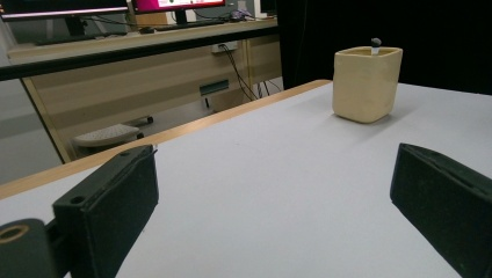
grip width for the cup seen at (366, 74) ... 9.6 cm
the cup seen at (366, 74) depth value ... 37.4 cm
